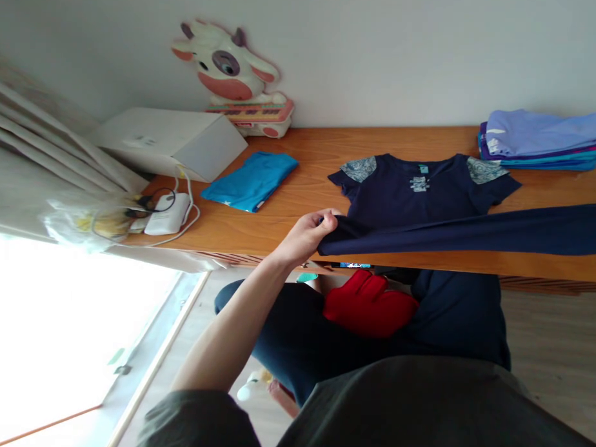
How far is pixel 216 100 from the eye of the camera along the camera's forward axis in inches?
27.80

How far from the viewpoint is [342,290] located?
630 mm

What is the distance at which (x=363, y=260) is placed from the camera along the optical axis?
0.400 m

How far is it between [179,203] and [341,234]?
49.7 centimetres

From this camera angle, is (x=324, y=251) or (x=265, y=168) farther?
(x=265, y=168)

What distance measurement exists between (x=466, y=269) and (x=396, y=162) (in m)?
0.394

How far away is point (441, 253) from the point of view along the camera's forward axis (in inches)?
12.75

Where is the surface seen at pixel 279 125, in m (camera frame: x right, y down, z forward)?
(-0.051, -0.396, 0.651)

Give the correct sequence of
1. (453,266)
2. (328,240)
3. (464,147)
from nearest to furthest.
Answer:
1. (328,240)
2. (453,266)
3. (464,147)

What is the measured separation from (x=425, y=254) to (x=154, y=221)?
2.095ft

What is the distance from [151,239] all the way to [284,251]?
512 mm

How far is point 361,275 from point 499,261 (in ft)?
1.372

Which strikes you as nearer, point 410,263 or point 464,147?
point 410,263

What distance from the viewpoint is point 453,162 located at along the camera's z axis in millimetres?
440

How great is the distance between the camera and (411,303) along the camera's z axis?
509 mm

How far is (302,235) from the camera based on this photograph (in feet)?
0.940

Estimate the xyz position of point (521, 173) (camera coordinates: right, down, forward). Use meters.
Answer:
(0.539, -0.167, 0.363)

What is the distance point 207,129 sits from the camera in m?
0.620

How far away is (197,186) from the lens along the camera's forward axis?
0.671 m

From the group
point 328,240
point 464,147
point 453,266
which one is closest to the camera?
point 328,240

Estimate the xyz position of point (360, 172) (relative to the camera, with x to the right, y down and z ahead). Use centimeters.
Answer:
(16.5, -18.2, 51.8)

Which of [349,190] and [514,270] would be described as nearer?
[514,270]

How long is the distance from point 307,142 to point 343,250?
1.870 feet
